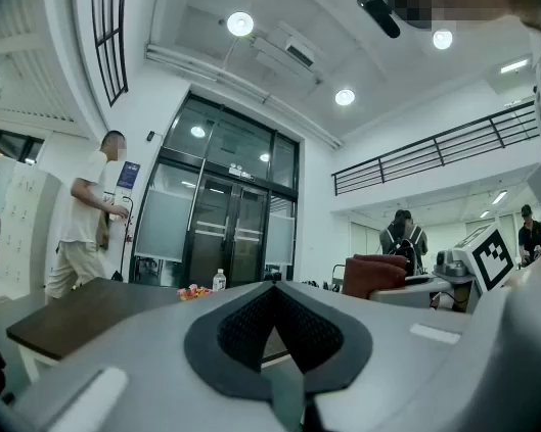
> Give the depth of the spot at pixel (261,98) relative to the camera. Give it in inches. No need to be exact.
Somewhere near 135 inches.
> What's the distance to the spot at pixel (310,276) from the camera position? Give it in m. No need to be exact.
3.82 meters, roughly.
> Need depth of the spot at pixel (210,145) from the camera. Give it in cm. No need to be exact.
322 centimeters.
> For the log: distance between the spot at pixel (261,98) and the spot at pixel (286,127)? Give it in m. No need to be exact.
It comes to 1.13 meters.
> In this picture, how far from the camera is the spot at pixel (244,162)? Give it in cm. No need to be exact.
Maybe 371 centimeters.
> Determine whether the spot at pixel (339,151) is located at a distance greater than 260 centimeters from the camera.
yep
